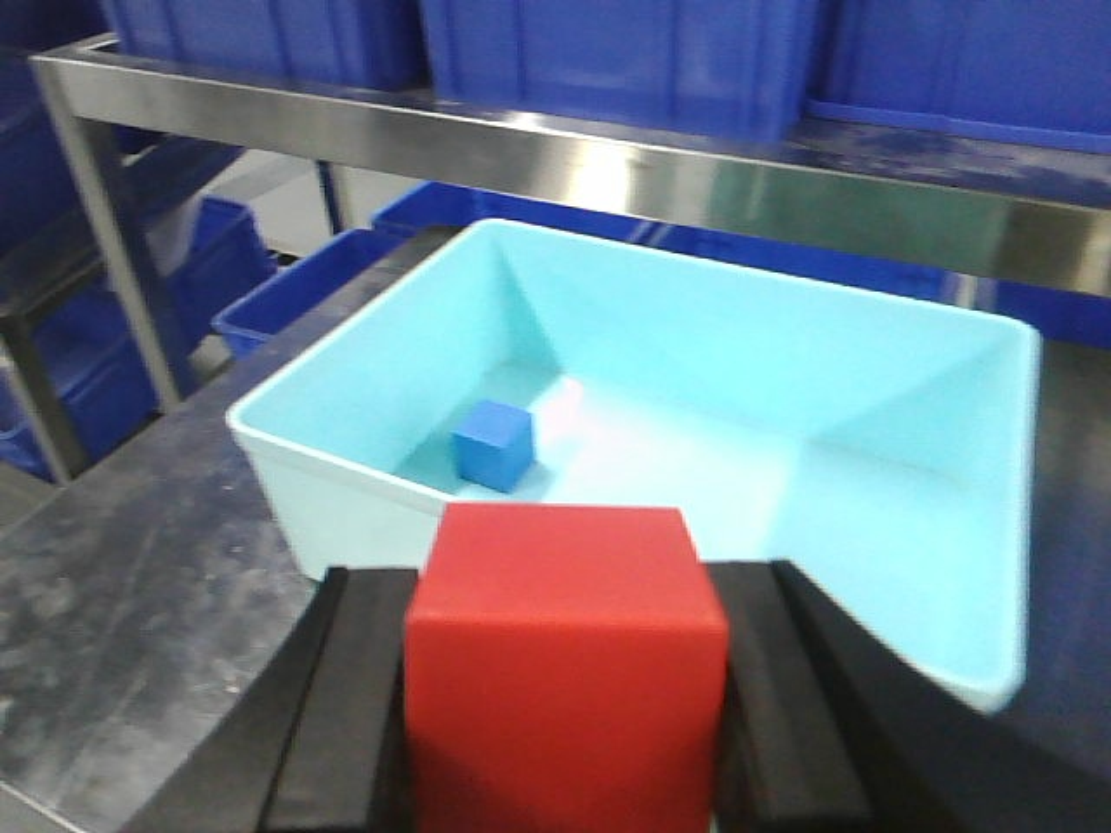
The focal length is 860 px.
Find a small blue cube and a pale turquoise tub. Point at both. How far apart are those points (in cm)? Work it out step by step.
Small blue cube: pixel (495, 443), depth ≈ 47.0 cm
Pale turquoise tub: pixel (940, 573), depth ≈ 42.9 cm
Offset across the image ≈ 23.1 cm
Depth offset = 47.0 - 42.9 = 4.1 cm
Straight-line distance = sqrt(offset across the image^2 + depth offset^2) = sqrt(23.1^2 + 4.1^2) = 23.5 cm
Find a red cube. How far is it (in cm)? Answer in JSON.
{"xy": [565, 667], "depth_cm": 8.9}
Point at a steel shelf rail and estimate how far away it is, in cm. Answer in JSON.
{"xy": [695, 174], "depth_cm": 64.9}
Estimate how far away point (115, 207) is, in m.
0.968
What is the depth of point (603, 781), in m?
0.095
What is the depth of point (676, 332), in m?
0.533
